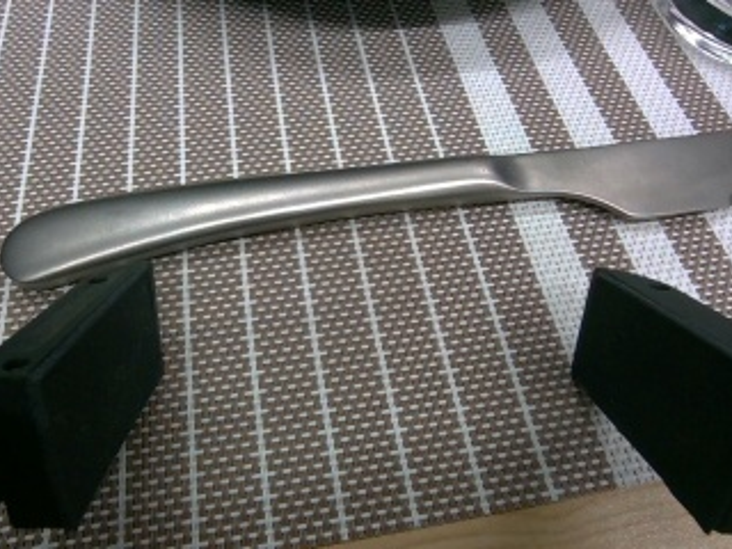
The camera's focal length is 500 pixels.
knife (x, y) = column 410, row 200
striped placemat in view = Yes.
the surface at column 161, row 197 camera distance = 11 centimeters.
